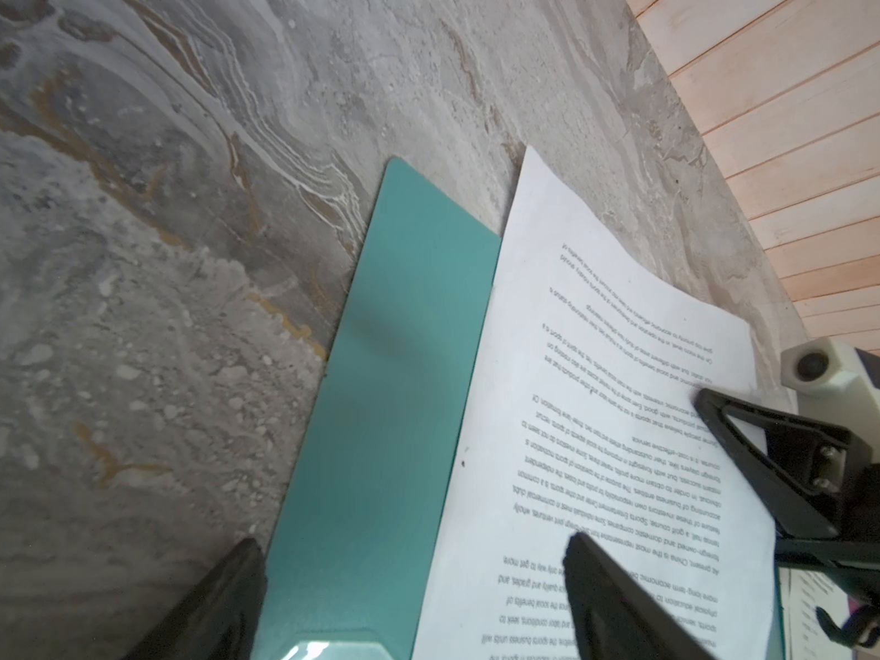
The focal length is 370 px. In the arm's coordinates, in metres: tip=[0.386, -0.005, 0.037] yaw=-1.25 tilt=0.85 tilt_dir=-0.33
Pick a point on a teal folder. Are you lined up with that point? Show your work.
Teal folder: at (355, 535)
Spot straight below the gripper: (359, 533)
Offset right in the image: about -0.001 m
Offset up in the image: about 0.000 m
Image right, in the arm's axes = (cos(yaw), sin(yaw)) = (cos(-1.25), sin(-1.25)) = (0.315, -0.949)
Image up, in the arm's axes = (-sin(yaw), cos(yaw)) = (0.949, 0.315)
Move = offset right * image right + offset up * image up = -0.001 * (0.315, -0.949) + 0.000 * (0.949, 0.315) = (0.000, 0.001) m
New position = tip + move = (0.386, -0.005) + (0.000, 0.001) = (0.386, -0.004) m
Distance to move = sqrt(0.000^2 + 0.001^2) = 0.001 m
Lined up (within 0.02 m)? 0.001 < 0.02, so yes
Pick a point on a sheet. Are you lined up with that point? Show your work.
Sheet: at (588, 449)
Spot straight below the gripper: (359, 533)
Offset right in the image: about 0.127 m
Offset up in the image: about 0.017 m
Image right, in the arm's axes = (cos(yaw), sin(yaw)) = (cos(-1.25), sin(-1.25)) = (0.315, -0.949)
Image up, in the arm's axes = (-sin(yaw), cos(yaw)) = (0.949, 0.315)
Move = offset right * image right + offset up * image up = 0.127 * (0.315, -0.949) + 0.017 * (0.949, 0.315) = (0.056, -0.115) m
New position = tip + move = (0.386, -0.005) + (0.056, -0.115) = (0.442, -0.120) m
Distance to move = sqrt(0.056^2 + (-0.115)^2) = 0.128 m
Lined up (within 0.02 m)? 0.128 >= 0.02, so no
